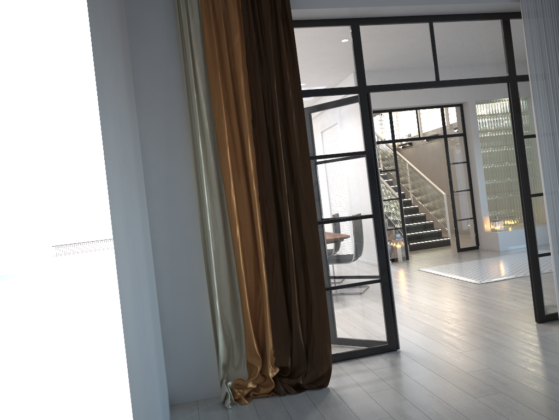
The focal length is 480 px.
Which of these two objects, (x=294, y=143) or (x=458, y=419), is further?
(x=294, y=143)

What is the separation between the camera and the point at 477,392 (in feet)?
9.76

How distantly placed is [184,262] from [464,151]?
7.04 metres

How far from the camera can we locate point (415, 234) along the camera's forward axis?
10057mm

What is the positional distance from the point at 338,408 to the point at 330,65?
2.51 meters

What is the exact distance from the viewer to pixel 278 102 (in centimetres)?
345

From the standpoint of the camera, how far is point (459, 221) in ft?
29.1

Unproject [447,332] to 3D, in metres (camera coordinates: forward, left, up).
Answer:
(4.21, -1.47, -1.18)

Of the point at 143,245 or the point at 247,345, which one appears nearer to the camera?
the point at 143,245

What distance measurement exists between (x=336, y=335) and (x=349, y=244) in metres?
0.72

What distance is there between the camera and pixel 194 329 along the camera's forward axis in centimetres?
337

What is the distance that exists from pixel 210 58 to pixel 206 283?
157 cm

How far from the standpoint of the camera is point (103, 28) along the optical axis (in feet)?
6.28

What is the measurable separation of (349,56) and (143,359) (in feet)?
9.38

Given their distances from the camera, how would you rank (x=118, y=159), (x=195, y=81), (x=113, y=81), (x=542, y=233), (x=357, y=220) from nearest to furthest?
1. (x=118, y=159)
2. (x=113, y=81)
3. (x=195, y=81)
4. (x=357, y=220)
5. (x=542, y=233)

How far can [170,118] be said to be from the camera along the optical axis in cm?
339

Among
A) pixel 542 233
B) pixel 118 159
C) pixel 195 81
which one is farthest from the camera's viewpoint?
pixel 542 233

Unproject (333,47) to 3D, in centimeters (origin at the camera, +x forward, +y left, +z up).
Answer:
(388, -44, 120)

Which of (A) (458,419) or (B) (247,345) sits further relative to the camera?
(B) (247,345)

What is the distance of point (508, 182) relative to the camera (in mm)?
9021

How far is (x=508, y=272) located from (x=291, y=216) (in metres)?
4.28

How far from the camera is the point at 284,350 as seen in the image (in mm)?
3361

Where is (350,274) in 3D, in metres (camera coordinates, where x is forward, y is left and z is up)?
(3.85, -0.57, -0.62)
